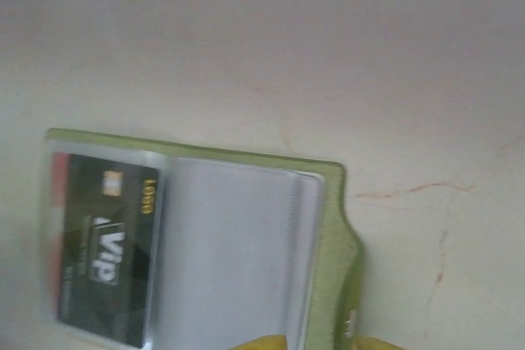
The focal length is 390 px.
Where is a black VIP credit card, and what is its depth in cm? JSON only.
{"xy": [109, 197], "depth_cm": 18.3}
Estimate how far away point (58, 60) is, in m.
0.205
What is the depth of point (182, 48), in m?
0.178
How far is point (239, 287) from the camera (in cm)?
17.6
